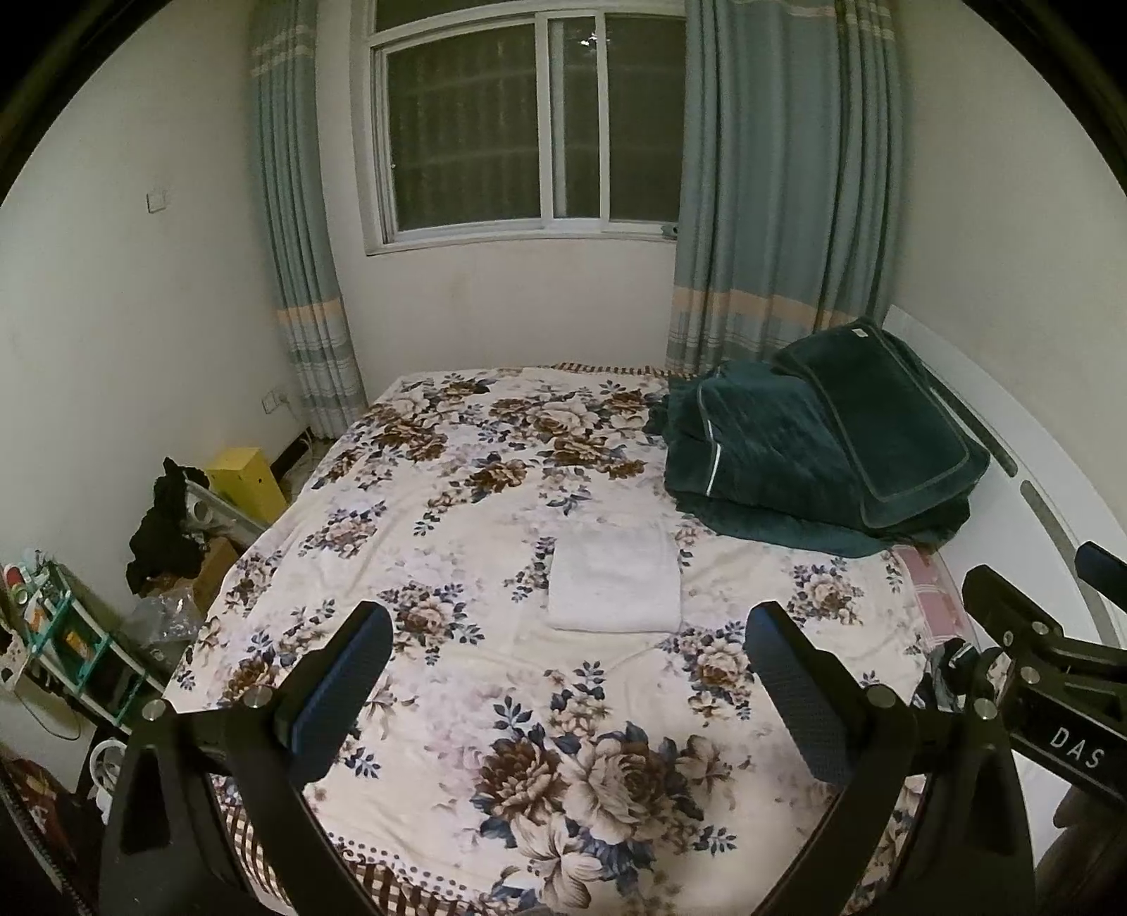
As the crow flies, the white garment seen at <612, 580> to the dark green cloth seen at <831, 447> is 0.627 meters.
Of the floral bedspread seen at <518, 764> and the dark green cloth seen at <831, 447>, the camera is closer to the floral bedspread.
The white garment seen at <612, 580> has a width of 0.261 meters.
